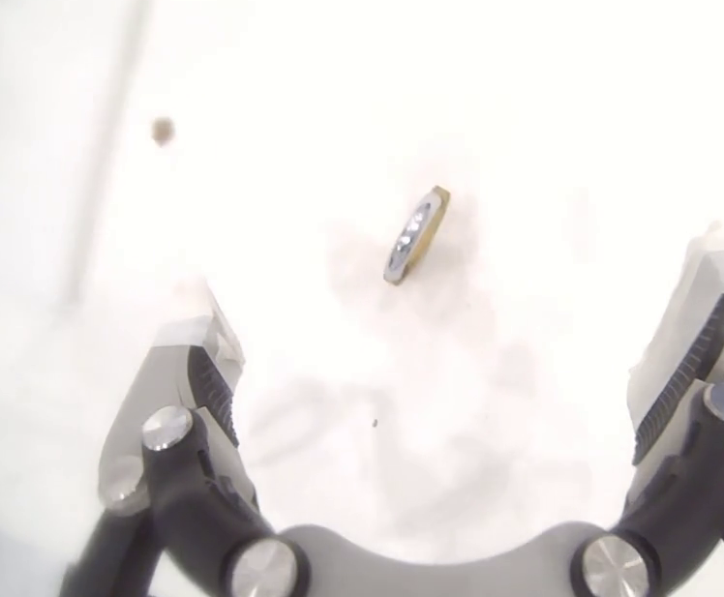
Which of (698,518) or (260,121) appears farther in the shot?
(260,121)

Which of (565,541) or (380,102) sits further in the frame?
(380,102)

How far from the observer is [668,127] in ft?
0.634

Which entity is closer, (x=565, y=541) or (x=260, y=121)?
(x=565, y=541)

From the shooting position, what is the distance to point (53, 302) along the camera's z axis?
27.1cm

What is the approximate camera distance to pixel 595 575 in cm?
5.6

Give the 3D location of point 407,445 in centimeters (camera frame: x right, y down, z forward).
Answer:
(2.4, 7.6, 24.7)

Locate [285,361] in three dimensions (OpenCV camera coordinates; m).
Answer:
(-0.038, 0.031, 0.252)

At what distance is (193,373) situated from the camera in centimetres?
10.6

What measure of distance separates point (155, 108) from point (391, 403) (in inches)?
7.37

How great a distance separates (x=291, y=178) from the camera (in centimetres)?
23.6

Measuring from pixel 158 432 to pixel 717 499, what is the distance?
92 millimetres

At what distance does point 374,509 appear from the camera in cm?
25.6

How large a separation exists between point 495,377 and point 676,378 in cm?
15.2

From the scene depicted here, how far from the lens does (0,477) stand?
0.297m

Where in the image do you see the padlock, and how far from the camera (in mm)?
[417, 234], 223 mm

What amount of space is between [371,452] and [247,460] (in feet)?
0.214

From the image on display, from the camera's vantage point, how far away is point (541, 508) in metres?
0.238
